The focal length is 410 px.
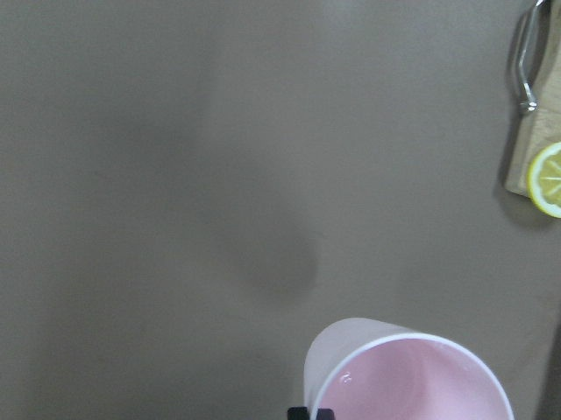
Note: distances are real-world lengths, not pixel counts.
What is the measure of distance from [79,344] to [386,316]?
0.217 meters

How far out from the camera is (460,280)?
31.1cm

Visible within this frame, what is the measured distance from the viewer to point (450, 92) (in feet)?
1.042

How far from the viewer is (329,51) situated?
308mm

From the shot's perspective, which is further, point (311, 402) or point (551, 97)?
point (551, 97)

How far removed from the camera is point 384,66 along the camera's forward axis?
12.30 inches

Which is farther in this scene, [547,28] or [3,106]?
[547,28]

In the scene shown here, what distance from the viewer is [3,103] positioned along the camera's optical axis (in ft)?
0.914

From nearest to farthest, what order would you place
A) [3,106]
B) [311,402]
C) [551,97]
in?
[311,402] < [3,106] < [551,97]

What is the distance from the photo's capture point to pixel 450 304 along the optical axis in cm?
30.9

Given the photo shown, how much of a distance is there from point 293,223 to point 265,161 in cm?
5.0

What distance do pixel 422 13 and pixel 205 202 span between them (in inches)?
8.79

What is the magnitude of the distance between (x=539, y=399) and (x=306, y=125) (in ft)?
0.911

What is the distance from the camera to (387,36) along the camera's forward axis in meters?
0.314

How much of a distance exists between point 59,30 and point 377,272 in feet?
0.941

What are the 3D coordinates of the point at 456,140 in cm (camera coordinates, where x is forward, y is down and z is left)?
(31.6, -5.6, -13.6)

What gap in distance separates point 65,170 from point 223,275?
0.430 feet

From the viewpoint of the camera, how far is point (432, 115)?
31.5cm

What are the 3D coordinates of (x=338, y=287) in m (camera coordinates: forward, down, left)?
(0.299, 0.055, -0.042)

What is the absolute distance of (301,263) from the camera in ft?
0.974

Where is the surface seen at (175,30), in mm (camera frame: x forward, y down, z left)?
(295, -132, 76)

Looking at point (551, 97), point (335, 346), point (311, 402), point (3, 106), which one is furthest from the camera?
point (551, 97)

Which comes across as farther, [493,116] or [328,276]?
[493,116]
